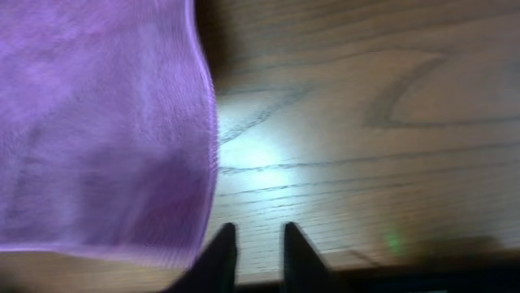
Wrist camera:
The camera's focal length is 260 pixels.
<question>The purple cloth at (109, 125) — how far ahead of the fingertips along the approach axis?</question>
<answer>Still 119 millimetres.</answer>
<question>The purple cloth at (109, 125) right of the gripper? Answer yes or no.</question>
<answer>no</answer>
